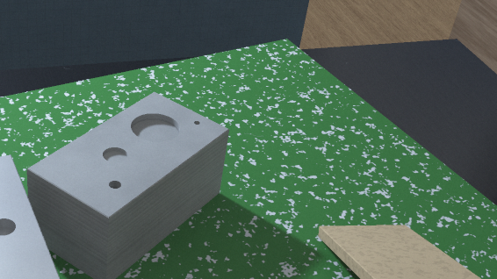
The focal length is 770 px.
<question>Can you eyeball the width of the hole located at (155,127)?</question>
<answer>Around 3.1 cm</answer>
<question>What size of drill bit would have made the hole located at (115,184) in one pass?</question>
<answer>Around 0.7 cm</answer>
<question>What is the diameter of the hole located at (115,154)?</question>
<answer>Around 1.5 cm</answer>
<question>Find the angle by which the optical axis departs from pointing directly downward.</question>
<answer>Around 55°</answer>
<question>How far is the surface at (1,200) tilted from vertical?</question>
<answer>Around 90°</answer>
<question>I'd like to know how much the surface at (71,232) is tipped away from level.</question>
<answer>Around 90°</answer>
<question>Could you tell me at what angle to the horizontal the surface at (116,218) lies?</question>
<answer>Around 89°</answer>
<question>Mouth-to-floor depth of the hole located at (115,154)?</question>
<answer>Around 0.3 cm</answer>
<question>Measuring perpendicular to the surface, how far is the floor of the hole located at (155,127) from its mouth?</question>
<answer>Around 0.5 cm</answer>
